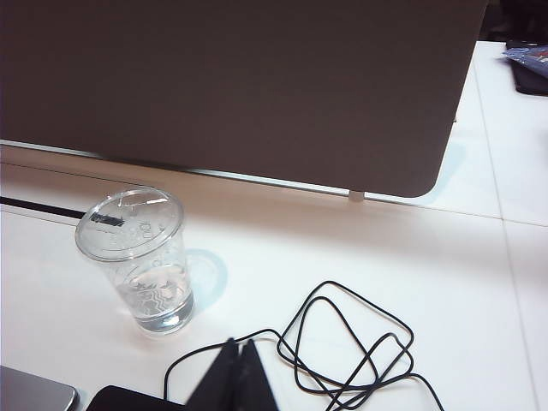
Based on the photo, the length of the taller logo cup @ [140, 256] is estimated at 15.3 cm.
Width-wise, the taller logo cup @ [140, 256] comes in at 7.9 cm.
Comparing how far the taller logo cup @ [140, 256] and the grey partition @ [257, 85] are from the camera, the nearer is the taller logo cup.
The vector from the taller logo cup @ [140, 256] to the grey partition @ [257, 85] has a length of 25.4 cm.
